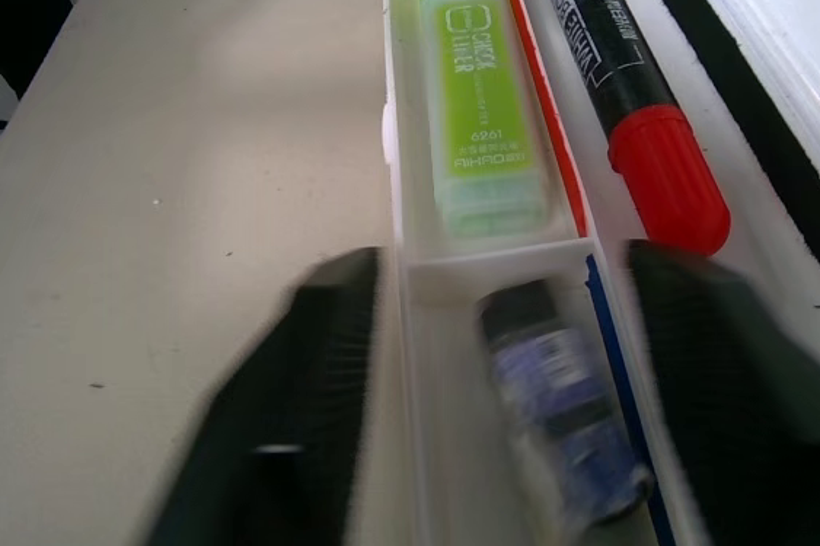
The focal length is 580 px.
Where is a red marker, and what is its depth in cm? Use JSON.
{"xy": [625, 74], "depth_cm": 13.4}
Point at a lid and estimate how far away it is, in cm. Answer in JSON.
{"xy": [817, 24], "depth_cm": 12.7}
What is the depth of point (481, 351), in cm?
11.8
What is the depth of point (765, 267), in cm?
12.3
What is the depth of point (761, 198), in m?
0.13
